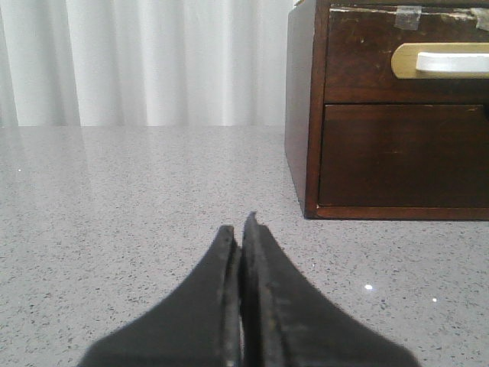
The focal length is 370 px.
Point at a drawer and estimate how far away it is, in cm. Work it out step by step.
Position in the image: (401, 156)
Opposite edges: (403, 105), (403, 206)
Apparent size = 206 - 105 = 101 px
Real size ≈ 9.9 cm
Distance = focal length × real size / apparent size = 370 × 9.9 / 101 = 36.3 cm
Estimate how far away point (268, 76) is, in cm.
75.1
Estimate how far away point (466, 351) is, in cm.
21.6
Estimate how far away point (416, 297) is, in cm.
26.1
